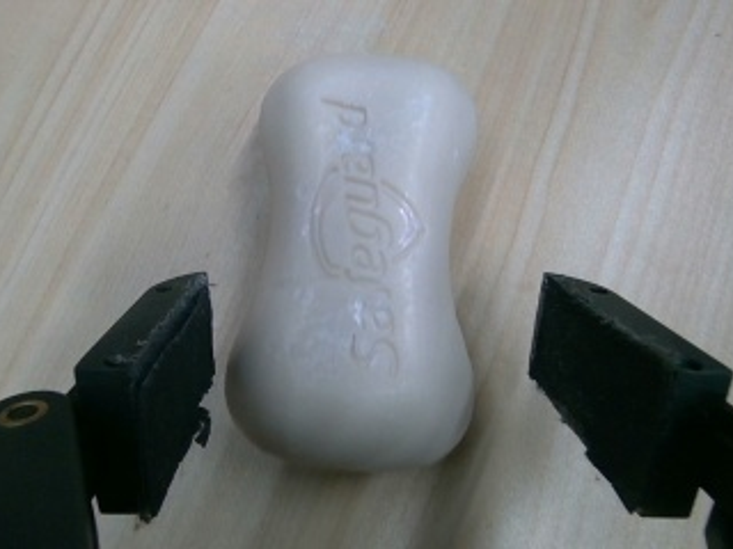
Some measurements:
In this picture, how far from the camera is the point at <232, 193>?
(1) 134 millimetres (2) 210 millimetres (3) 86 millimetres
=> 1
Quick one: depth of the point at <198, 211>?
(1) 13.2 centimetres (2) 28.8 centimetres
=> 1
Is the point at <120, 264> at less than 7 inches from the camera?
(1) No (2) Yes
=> 2
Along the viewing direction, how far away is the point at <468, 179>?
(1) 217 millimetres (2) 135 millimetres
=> 2
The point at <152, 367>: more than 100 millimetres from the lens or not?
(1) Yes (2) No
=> 2
